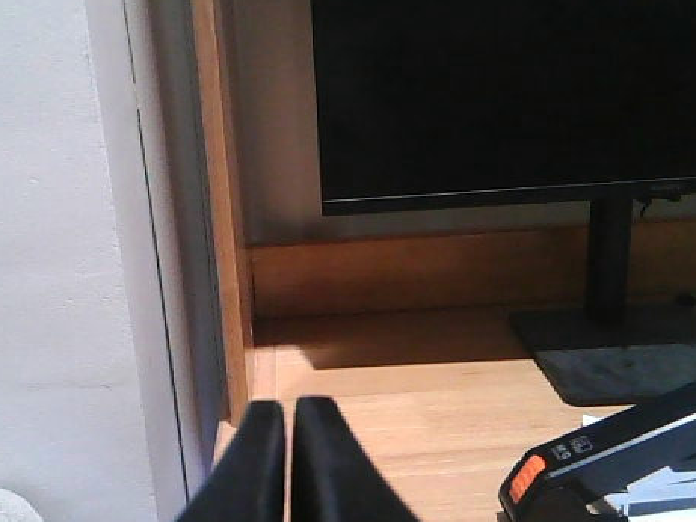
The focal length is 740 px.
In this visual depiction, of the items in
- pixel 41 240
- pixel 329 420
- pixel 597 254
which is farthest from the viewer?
pixel 597 254

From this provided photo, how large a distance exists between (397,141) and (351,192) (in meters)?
0.05

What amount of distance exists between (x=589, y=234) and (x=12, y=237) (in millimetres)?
518

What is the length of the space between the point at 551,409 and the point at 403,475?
0.15 m

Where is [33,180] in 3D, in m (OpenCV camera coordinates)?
(-0.220, -0.057, 0.511)

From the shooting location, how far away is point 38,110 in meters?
0.50

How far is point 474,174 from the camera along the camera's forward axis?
0.60 m

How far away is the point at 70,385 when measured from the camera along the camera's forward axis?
57.0 cm

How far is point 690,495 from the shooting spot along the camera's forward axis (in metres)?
0.47

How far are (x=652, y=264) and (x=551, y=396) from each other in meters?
0.27

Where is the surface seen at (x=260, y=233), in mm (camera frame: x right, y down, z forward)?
(-97, -31, 822)

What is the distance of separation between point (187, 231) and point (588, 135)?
38.8 centimetres

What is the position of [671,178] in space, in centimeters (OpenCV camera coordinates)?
(25.0, -6.4, 61.0)

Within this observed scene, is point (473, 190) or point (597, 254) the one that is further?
point (597, 254)

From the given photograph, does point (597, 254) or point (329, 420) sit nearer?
point (329, 420)

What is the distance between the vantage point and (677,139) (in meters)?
0.60

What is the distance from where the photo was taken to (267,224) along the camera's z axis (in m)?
0.82

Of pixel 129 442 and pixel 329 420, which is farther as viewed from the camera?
pixel 129 442

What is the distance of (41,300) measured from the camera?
0.54 metres

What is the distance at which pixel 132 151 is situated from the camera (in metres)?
0.59

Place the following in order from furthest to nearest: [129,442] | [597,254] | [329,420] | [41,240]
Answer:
[597,254] → [129,442] → [41,240] → [329,420]

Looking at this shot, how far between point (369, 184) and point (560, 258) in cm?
30.4

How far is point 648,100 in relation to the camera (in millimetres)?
593
